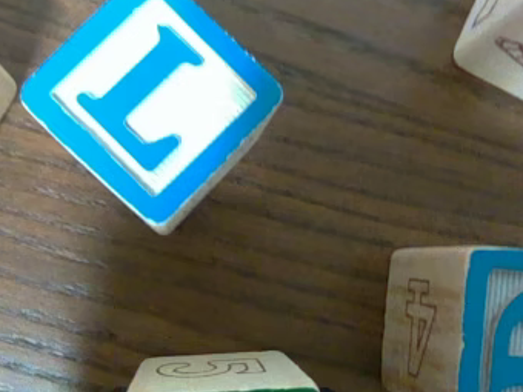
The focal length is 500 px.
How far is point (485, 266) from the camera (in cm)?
7.9
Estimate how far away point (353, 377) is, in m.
0.11
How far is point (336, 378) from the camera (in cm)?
10.7
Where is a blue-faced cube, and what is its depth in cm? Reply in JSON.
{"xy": [153, 96], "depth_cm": 7.6}
